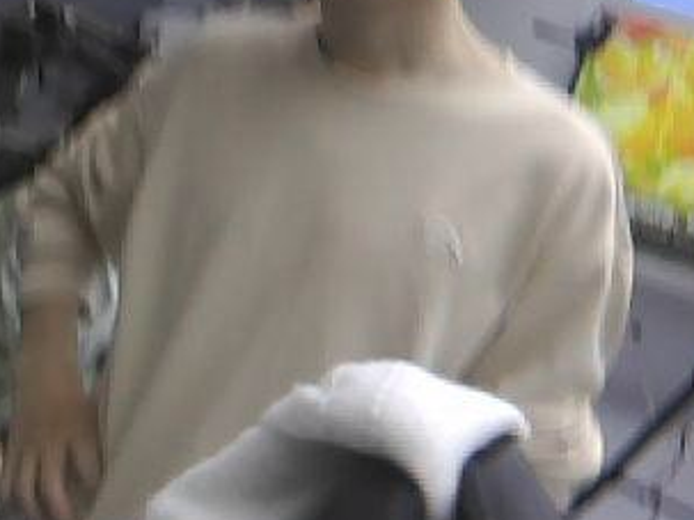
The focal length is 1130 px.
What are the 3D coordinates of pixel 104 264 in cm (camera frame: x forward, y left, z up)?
(113.8, 23.8, -0.4)

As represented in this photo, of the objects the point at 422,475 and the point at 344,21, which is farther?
the point at 344,21

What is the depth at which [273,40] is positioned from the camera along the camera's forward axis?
969mm

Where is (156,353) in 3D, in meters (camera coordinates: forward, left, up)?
(0.953, 0.156, -0.077)

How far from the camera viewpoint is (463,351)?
0.899 metres

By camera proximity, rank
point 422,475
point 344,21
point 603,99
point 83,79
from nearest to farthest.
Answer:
point 422,475
point 344,21
point 83,79
point 603,99

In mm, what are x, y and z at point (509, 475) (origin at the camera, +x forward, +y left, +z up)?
(105, -15, -20)

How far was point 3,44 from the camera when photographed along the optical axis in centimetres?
298.9

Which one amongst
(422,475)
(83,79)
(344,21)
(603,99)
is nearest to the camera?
(422,475)

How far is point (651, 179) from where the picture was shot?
4138mm

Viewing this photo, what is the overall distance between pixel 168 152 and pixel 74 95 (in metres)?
2.150

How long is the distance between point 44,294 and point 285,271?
31.6 centimetres

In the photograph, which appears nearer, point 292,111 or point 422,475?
point 422,475

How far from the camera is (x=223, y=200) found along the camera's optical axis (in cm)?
93.7

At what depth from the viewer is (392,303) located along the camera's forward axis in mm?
882

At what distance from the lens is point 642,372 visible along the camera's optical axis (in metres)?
4.119

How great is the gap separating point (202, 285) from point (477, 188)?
238 mm

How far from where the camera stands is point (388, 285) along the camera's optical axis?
0.880m

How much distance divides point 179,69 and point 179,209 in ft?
0.457

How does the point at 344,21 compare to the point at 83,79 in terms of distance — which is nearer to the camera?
the point at 344,21

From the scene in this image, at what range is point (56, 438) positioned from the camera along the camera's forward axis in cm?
100.3

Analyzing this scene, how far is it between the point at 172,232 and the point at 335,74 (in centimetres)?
19.1

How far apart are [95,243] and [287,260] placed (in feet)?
1.022
